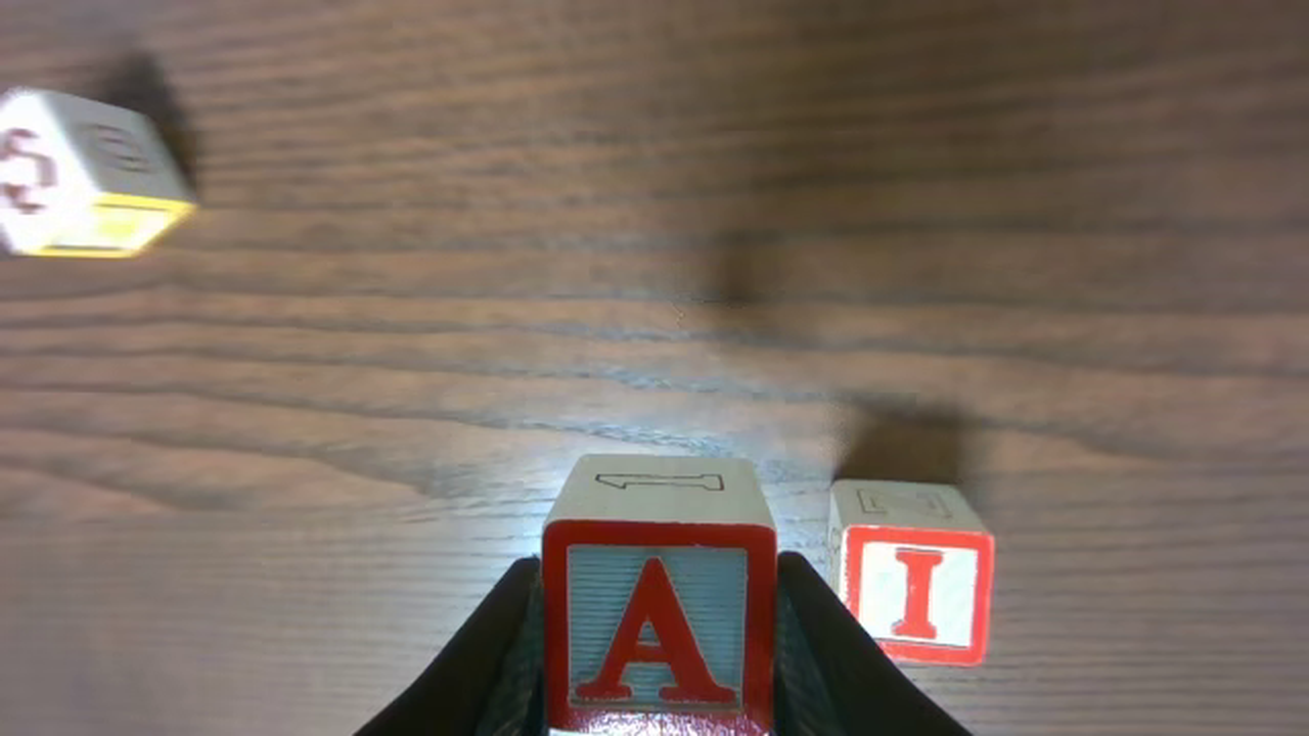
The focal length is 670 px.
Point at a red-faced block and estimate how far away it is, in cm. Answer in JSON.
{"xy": [911, 544], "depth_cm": 13.7}
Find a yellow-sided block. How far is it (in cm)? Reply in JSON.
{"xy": [129, 217], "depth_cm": 17.5}
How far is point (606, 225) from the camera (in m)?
0.170
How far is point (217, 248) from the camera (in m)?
0.191
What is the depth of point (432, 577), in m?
0.194
